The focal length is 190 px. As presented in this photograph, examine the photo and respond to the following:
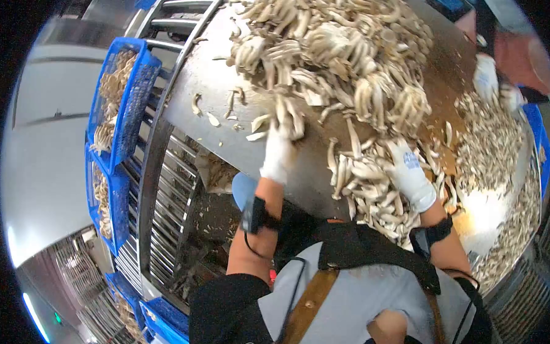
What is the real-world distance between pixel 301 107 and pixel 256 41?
223 mm

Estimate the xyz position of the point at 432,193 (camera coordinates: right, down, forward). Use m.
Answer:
(0.290, 0.037, 0.259)

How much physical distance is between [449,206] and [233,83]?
2.559 ft

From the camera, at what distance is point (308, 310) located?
0.169m

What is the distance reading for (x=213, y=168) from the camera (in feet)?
3.466

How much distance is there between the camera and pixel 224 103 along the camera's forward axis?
54.9cm

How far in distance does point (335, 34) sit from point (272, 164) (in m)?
0.310

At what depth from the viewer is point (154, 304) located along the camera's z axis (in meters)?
0.786

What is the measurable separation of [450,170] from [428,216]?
27.4 centimetres

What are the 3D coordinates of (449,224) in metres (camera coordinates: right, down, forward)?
(0.337, 0.099, 0.237)

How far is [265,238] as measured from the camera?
35.6 cm

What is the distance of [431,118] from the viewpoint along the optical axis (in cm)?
38.3

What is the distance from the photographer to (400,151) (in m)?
0.302

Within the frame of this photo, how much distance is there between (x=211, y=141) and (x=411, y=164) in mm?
561

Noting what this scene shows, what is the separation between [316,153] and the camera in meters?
0.506

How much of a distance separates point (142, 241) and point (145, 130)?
65.7cm

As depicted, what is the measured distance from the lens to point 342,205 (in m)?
0.503

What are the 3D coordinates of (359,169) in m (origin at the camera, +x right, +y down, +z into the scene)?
(0.216, -0.008, 0.450)
